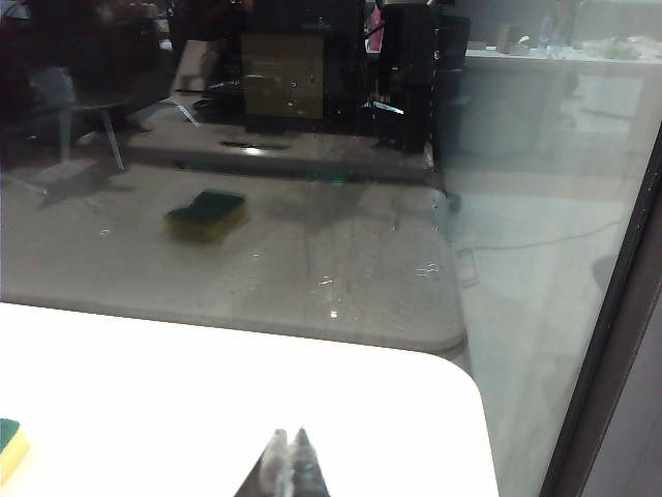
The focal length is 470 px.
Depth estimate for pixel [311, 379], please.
38.4 centimetres
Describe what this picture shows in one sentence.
A gripper's tips point over a white table with a green and yellow sponge at its left edge, next to a glass pane that reflects the table and a room with a chair.
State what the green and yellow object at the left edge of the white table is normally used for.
Scrubbing and cleaning
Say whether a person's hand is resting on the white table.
No, there isn't one.
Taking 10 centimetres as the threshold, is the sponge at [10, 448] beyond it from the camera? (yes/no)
yes
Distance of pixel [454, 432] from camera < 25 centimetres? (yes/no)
no
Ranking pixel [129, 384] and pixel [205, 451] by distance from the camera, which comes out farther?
pixel [129, 384]
